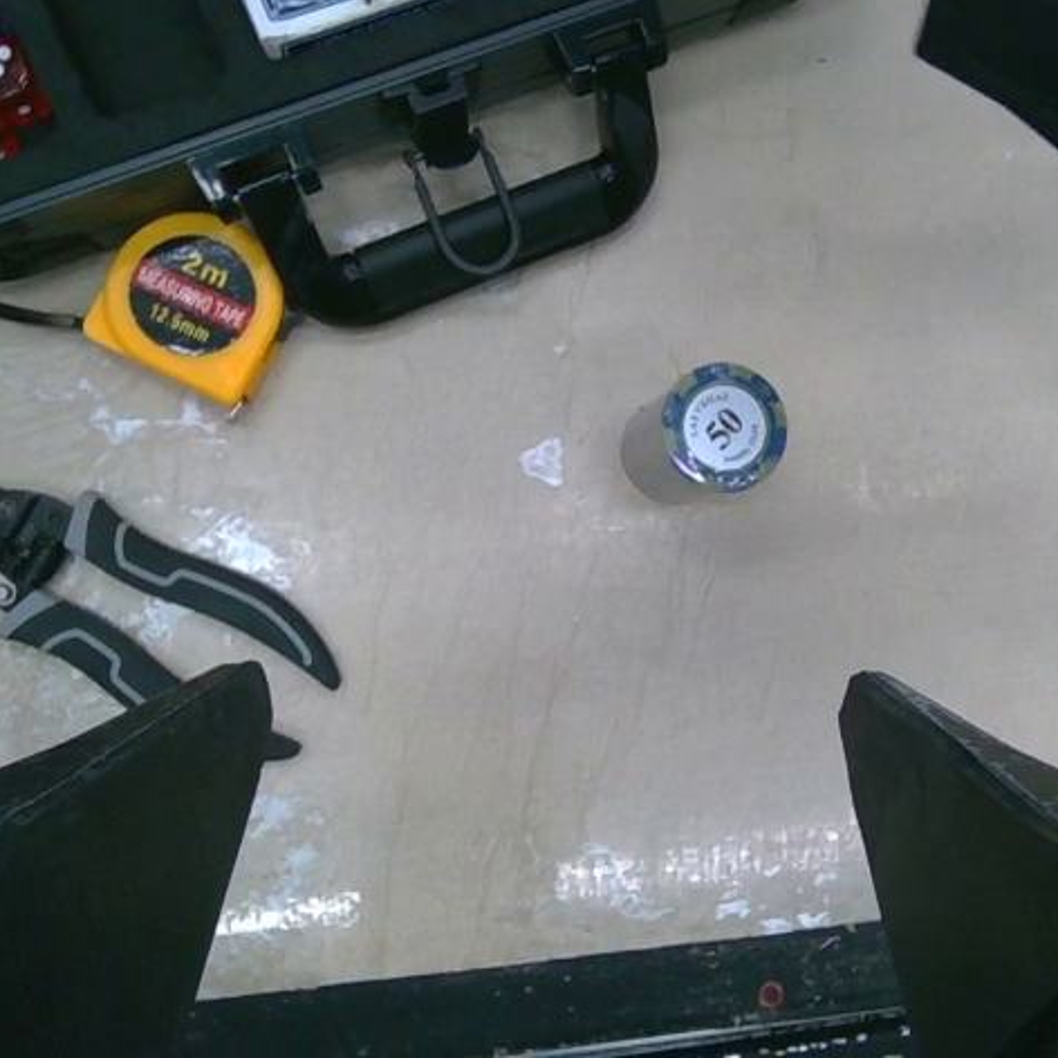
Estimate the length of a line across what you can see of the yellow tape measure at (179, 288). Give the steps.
True size ≈ 5.6 cm
Edges: (118, 259), (278, 335)
Size in the image = √((278 - 118)² + (335 - 259)²) = 177 px
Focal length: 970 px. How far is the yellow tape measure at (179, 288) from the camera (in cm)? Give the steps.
Distance from the camera = focal length · true size / size in the image = 970 · 5.6 / 177 = 30.7 cm
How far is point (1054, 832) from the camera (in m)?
0.08
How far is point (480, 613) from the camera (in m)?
0.35
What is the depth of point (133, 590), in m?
0.33
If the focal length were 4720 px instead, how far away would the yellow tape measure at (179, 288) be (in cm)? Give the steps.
Distance from the camera = focal length · true size / size in the image = 4720 · 5.6 / 177 = 149.3 cm
